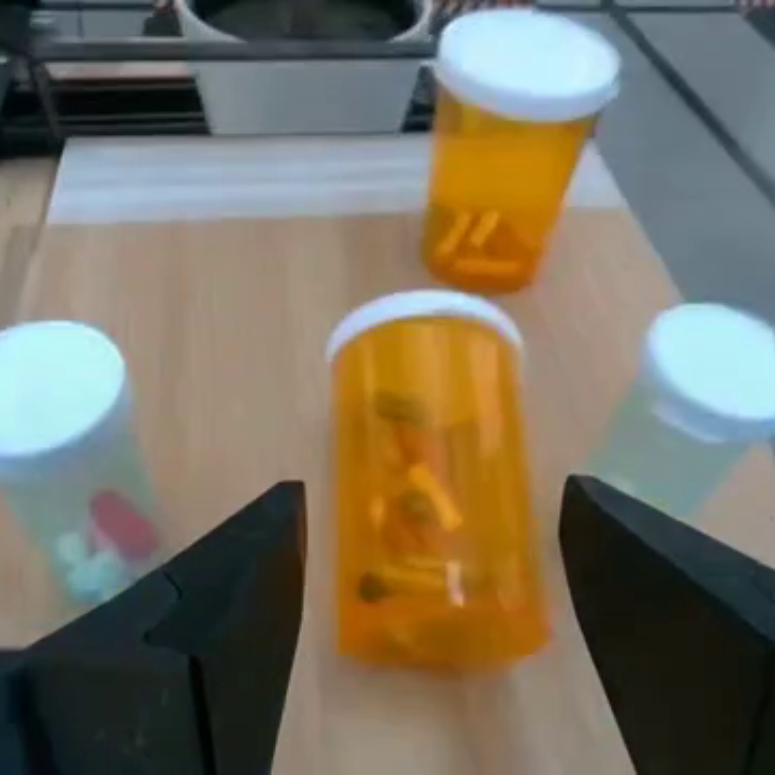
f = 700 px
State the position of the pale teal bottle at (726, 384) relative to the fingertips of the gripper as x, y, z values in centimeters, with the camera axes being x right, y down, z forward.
[4.7, -1.9, 0.2]

